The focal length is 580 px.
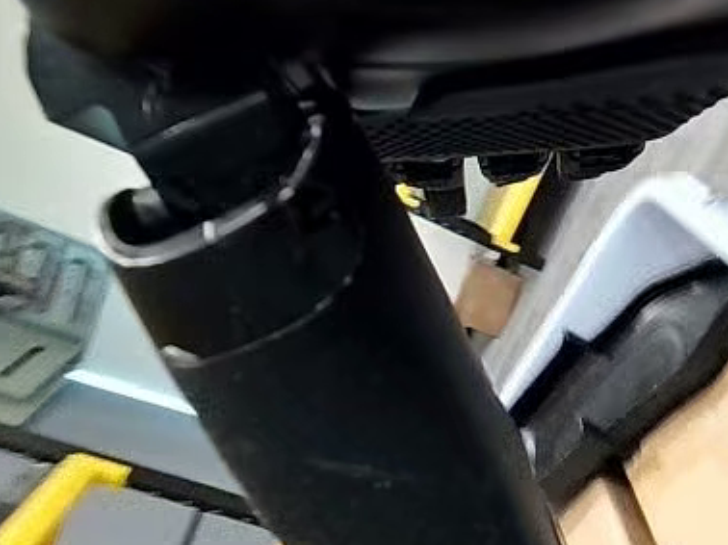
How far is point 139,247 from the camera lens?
6.6 cm

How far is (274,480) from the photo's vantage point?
2.80 inches

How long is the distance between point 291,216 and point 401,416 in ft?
0.09

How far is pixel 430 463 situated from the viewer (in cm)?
6.9

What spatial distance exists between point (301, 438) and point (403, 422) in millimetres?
12

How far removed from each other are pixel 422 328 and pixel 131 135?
0.04 metres

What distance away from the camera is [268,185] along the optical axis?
0.208ft

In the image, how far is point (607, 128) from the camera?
79 mm

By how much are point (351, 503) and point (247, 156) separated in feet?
0.14

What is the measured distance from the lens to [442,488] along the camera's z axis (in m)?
0.07

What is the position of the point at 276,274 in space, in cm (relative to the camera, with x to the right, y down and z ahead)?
(-0.9, 0.0, 6.3)

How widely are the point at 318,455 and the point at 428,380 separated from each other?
0.62 inches

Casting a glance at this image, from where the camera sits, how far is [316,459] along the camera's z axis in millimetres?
68

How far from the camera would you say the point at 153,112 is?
65 millimetres

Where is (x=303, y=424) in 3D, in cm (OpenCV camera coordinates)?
(-0.7, 1.7, 6.7)

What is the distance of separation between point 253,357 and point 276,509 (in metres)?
0.02

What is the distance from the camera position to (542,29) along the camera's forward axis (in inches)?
2.32

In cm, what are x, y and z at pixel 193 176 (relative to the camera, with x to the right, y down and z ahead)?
(-1.8, -1.0, 6.5)
